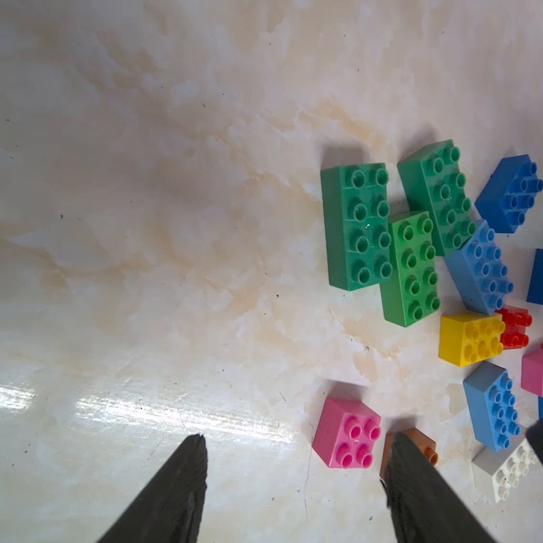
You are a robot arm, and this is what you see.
From the camera's view, a person staring at the yellow square brick at pixel (468, 334) hears 'look at the pink brick at pixel (348, 431)'. Which way do they turn, left or right? -> Left
Which side of the yellow square brick at pixel (468, 334) needs a block so the pink brick at pixel (348, 431) can't slide sideways into it, right or left, from the camera's view? -> Left
